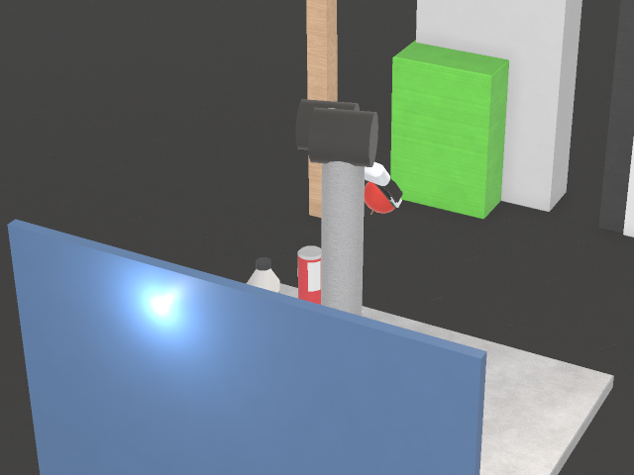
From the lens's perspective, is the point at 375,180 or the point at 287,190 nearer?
the point at 375,180

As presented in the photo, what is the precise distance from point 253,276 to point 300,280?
4.77 inches

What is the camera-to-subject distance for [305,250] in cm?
288.6

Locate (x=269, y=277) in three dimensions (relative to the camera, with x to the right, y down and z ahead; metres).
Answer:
(-0.091, 0.077, 2.810)

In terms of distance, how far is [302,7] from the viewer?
687.0cm

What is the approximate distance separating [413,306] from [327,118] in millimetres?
2395

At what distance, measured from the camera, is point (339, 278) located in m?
2.305

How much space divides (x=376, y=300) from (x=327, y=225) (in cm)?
232.4

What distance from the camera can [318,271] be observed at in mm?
2882

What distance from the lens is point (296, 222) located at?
16.518 ft

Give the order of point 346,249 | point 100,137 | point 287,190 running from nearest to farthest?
point 346,249, point 287,190, point 100,137

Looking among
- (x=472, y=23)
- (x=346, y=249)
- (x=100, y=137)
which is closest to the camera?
(x=346, y=249)

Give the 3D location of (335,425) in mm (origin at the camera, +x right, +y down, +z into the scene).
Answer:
(27, 276, 2141)

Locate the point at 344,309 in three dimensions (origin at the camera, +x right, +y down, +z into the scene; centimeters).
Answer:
(4.4, 11.5, 232.8)

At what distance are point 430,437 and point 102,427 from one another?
24.27 inches

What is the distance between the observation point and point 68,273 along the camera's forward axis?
227.6cm

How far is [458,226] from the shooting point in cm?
499.9

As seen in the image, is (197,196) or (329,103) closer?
(329,103)

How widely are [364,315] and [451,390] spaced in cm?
90.7

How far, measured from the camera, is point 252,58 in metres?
6.323

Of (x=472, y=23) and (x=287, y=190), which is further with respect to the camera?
(x=287, y=190)

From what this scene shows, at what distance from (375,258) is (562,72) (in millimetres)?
876

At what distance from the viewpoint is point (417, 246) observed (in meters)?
4.877
